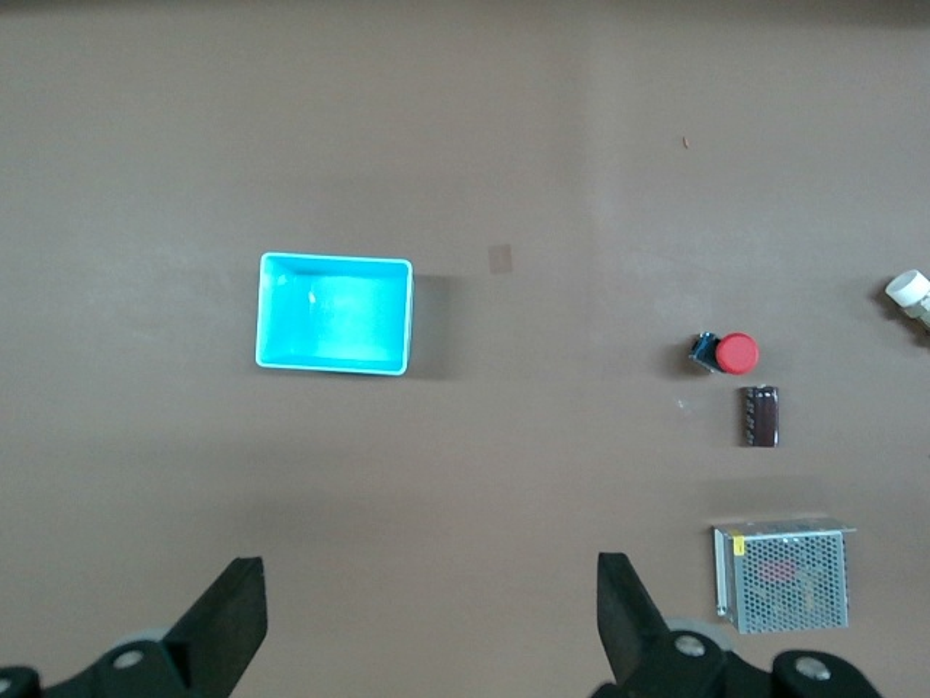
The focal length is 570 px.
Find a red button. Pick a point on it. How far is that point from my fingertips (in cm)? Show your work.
Where the fingertips would meet: pixel (434, 568), depth ~ 16.4 cm
Red button: pixel (737, 349), depth ~ 51.2 cm
Forward = object depth - fingertip depth = 51.2 - 16.4 = 34.8 cm
Right of the fingertips ~ 25.5 cm
Down from the fingertips ~ -6.7 cm
Total distance = sqrt(forward**2 + right**2 + down**2) = sqrt(34.8**2 + 25.5**2 + (-6.7)**2) = 43.7 cm
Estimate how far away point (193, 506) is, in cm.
59.8
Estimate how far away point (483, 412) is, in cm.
59.1
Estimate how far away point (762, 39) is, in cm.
57.7
